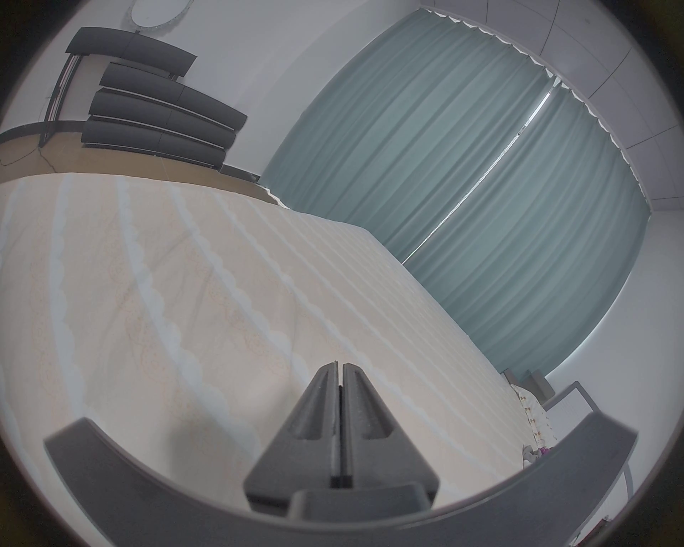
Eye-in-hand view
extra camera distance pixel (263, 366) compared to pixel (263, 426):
36 millimetres
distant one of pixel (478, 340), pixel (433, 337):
pixel (478, 340)
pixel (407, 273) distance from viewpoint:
956 millimetres
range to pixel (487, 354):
1156 millimetres
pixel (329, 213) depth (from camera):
1534 millimetres
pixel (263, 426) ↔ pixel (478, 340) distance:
1601 millimetres
